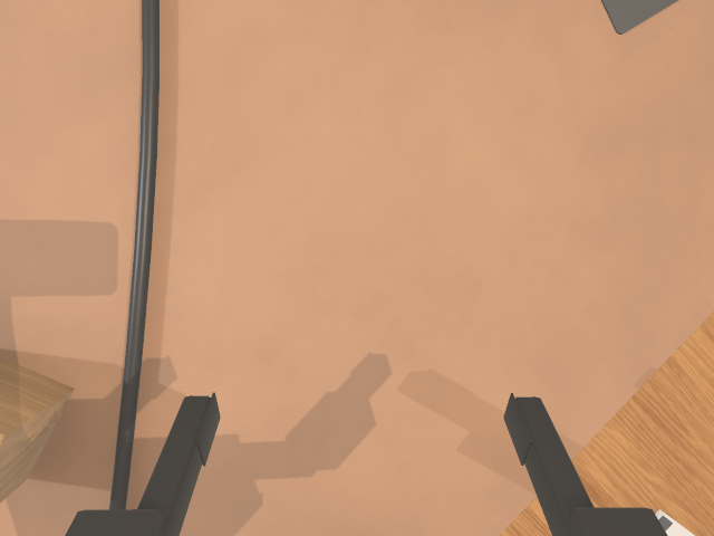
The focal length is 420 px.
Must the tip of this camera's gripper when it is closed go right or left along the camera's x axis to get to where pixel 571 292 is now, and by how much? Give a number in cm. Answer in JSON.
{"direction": "right", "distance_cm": 10.7}

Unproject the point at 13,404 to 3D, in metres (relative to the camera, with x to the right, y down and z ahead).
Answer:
(-0.127, 0.050, 0.156)

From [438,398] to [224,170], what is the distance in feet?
0.484

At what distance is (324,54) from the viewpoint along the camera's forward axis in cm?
18.9

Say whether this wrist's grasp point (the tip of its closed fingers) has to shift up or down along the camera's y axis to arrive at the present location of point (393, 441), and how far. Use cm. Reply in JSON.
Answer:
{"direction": "down", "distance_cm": 4.1}

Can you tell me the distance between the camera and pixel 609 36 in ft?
0.680

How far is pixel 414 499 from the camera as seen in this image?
0.210m

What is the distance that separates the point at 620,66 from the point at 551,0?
48 millimetres

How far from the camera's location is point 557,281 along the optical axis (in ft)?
0.697

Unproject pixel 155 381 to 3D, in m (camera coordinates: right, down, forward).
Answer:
(-0.090, 0.051, 0.189)

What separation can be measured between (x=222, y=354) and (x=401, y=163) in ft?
0.395

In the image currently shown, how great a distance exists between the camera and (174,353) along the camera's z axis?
0.189 metres

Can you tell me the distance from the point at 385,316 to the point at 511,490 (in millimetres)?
114

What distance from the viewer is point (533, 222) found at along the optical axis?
0.208 metres

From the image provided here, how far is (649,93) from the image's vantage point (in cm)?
21.2

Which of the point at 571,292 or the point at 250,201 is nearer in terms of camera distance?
the point at 250,201

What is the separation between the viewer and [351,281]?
0.649 feet

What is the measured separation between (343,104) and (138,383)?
15.3 cm

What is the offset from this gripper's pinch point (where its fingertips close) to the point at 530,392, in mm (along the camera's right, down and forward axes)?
(86, 19, 78)

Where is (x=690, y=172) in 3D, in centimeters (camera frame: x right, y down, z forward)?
(17.3, -4.9, 21.9)

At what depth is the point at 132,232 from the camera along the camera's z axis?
0.183 m

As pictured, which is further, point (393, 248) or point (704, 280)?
point (704, 280)

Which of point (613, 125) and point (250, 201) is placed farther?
point (613, 125)

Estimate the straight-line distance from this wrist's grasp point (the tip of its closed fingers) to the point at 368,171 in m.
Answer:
0.107

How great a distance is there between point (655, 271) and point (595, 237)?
3.9 cm
